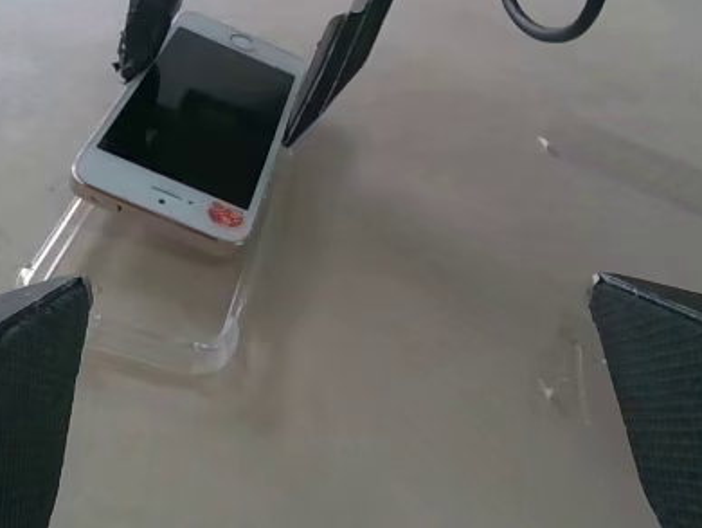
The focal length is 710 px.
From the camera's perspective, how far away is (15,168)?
0.206 meters

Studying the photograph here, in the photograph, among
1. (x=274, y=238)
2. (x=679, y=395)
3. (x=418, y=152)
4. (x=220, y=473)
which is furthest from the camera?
(x=418, y=152)

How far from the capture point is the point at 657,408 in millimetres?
88

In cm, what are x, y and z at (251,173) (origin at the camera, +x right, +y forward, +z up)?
(-3.2, 22.3, 2.9)

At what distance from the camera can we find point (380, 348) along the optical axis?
19.5cm

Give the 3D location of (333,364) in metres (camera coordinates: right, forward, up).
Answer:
(-0.005, 0.187, -0.026)

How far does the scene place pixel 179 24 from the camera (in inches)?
10.70

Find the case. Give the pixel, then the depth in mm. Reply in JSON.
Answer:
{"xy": [143, 300], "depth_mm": 185}

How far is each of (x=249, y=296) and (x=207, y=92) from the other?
0.089 metres

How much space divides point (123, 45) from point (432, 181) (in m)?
0.120

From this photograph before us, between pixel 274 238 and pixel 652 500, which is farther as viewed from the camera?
pixel 274 238

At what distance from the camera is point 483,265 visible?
23.5 centimetres

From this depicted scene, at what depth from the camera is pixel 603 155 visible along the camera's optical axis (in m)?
0.317

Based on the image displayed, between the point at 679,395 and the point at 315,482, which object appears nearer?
the point at 679,395

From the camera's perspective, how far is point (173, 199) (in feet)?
0.662

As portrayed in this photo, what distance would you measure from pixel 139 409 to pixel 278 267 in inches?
2.52

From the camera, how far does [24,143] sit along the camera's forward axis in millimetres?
216

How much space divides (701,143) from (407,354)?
23.2cm
